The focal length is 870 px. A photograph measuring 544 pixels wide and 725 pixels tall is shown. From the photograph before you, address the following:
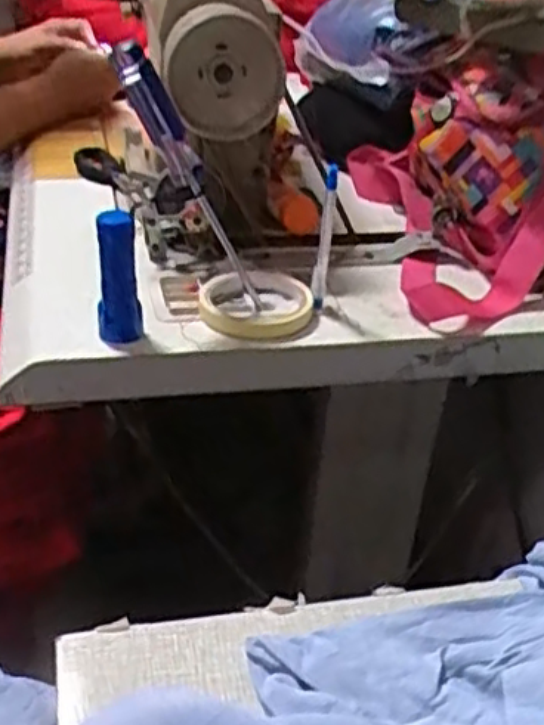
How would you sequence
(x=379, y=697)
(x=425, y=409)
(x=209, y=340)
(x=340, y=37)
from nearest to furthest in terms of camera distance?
(x=379, y=697) < (x=209, y=340) < (x=425, y=409) < (x=340, y=37)

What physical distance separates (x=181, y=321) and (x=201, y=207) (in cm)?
11.1

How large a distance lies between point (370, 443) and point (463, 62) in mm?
362

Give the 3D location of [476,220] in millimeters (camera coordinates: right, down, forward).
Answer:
(184, -126, 797)

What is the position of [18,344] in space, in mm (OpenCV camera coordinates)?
(-237, -16, 823)

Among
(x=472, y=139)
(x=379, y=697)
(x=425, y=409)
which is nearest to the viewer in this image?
(x=379, y=697)

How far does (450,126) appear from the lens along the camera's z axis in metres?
0.797

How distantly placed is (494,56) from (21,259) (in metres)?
0.452

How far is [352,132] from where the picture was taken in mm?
1080

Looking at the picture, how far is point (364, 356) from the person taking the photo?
2.317 ft

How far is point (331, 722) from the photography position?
36.6 centimetres

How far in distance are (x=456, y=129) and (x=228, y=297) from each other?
25.9cm

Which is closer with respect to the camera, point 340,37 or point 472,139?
point 472,139

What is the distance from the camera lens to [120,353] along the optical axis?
658 millimetres

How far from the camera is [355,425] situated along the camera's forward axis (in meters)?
0.862

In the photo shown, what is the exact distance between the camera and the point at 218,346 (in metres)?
0.675

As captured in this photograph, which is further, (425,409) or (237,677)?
(425,409)

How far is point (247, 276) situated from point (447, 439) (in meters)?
0.438

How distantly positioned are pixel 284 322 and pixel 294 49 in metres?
0.583

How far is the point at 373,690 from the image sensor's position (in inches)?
15.62

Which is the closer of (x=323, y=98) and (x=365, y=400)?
(x=365, y=400)

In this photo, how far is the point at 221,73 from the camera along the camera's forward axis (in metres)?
0.762

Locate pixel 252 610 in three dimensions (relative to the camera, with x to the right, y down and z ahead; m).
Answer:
(-0.010, 0.130, 0.446)
